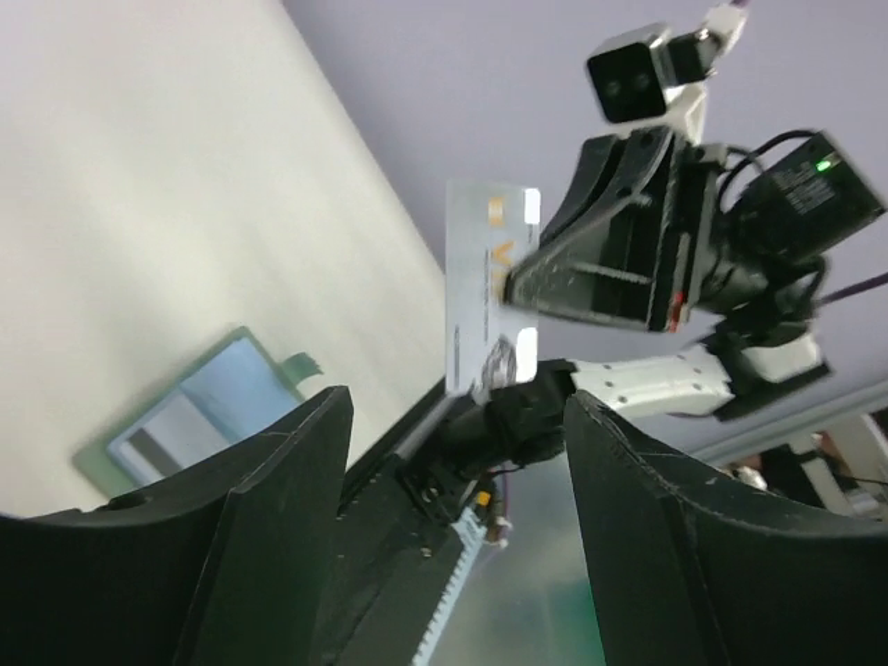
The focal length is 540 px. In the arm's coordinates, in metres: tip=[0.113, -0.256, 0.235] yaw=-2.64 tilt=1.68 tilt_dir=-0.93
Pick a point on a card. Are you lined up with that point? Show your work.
Card: pixel (491, 215)
Where the gripper would land if lowered vertically: (64, 614)
Gap right in the picture ≈ 0.006 m
Gap up in the picture ≈ 0.105 m
Picture right, in the arm's axes = (cos(yaw), sin(yaw)) = (cos(-2.64), sin(-2.64)) = (-0.877, -0.481)
Picture up, in the arm's axes = (-sin(yaw), cos(yaw)) = (0.481, -0.877)
Move = gap right · picture right + gap up · picture up = 0.006 · (-0.877, -0.481) + 0.105 · (0.481, -0.877) = (0.045, -0.095) m
New position = tip + move = (0.113, -0.256) + (0.045, -0.095) = (0.158, -0.351) m
Length of the move = √(0.045² + (-0.095)²) = 0.105 m
Lined up (within 0.02 m)? 0.105 ≥ 0.02, so no
